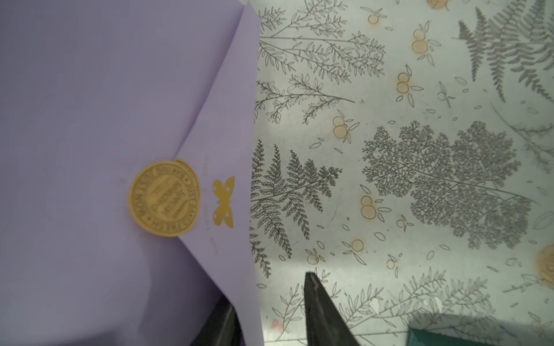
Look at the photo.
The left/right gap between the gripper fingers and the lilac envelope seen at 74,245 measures 5.4 centimeters left.
